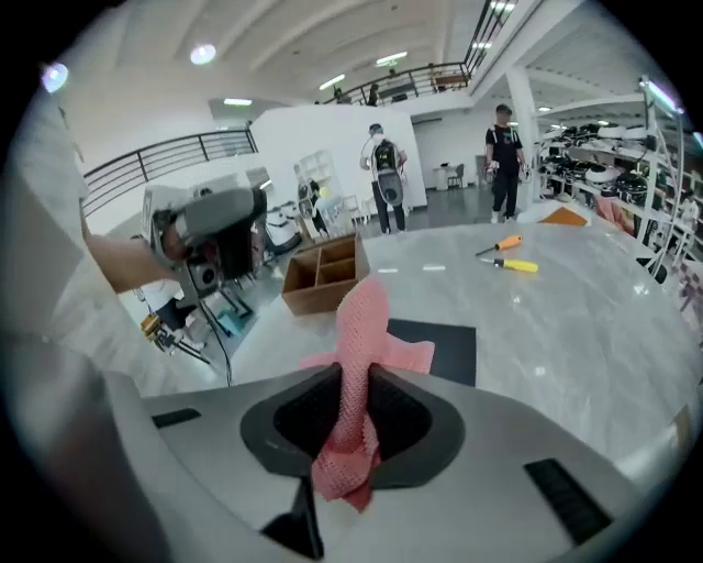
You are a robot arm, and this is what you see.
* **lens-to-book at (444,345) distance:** 22 cm
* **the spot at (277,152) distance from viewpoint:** 331 cm
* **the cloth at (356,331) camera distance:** 10 cm
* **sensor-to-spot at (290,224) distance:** 369 cm
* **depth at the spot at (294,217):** 370 cm
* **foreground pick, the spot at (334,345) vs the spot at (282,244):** The spot at (334,345)
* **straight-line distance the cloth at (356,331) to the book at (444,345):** 19 cm
